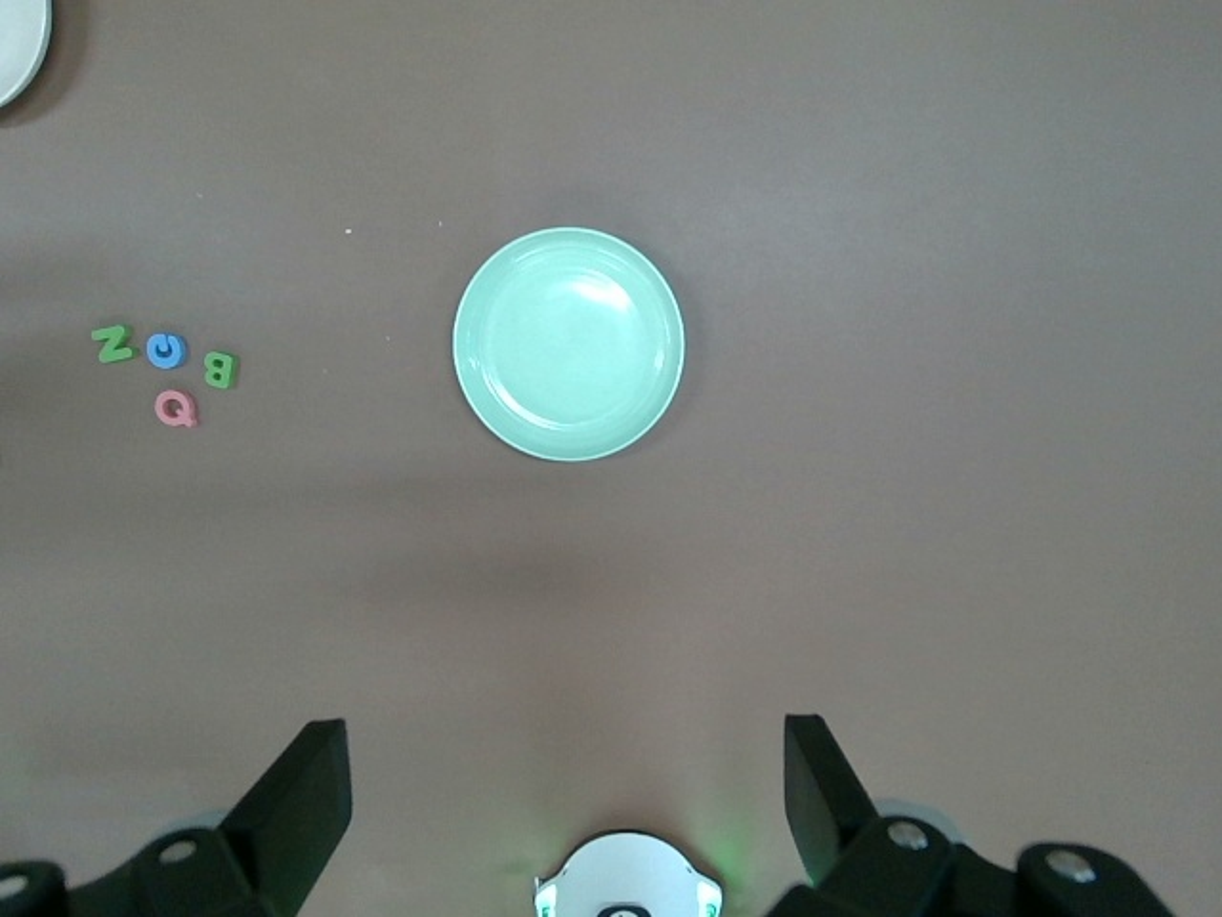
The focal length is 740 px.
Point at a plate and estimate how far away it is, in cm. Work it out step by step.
Pixel: (566, 325)
Edges: (568, 228), (568, 461)
Span in pixels = 461 - 228 = 233 px
Actual span ≈ 19.9 cm
Distance from the camera = focal length · actual span / span in pixels = 740 · 19.9 / 233 = 63.2 cm
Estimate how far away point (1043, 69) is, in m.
0.603
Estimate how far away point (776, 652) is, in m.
0.701
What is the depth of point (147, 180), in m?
0.642
